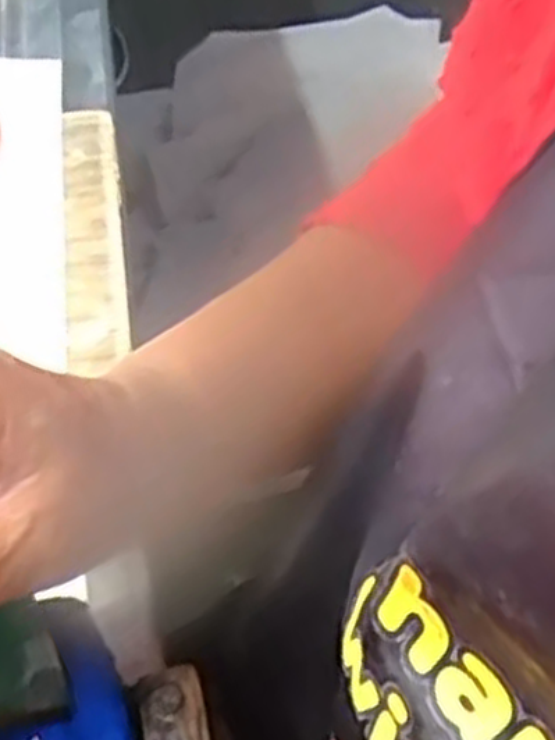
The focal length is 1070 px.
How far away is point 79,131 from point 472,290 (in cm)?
27.2

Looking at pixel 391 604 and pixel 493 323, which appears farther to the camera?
pixel 493 323

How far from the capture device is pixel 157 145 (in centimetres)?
115.9

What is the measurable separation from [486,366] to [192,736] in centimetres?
12.1

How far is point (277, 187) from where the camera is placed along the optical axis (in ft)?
4.048

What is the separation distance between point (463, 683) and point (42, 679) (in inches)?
4.28

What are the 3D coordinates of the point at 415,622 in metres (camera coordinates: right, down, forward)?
(0.028, 0.052, 0.222)

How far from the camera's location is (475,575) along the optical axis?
0.629ft

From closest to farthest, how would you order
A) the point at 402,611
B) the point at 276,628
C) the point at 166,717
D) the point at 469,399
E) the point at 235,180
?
the point at 402,611 → the point at 469,399 → the point at 166,717 → the point at 276,628 → the point at 235,180

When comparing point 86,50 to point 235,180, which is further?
point 235,180

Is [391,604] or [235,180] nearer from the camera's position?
[391,604]

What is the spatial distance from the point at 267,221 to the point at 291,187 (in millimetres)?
56

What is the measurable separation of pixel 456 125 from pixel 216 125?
883 millimetres

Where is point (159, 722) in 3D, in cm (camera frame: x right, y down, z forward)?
(-3.1, 9.2, 27.6)

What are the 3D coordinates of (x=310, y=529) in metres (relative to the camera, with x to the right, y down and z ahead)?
(0.010, 0.047, 0.317)

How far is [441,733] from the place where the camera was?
218mm

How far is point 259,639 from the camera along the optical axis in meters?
0.342

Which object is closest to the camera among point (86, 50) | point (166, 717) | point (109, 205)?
point (166, 717)

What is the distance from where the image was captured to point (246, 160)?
4.008ft

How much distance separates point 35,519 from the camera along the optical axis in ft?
0.792

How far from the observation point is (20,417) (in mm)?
242

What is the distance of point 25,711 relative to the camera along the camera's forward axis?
25.6 centimetres
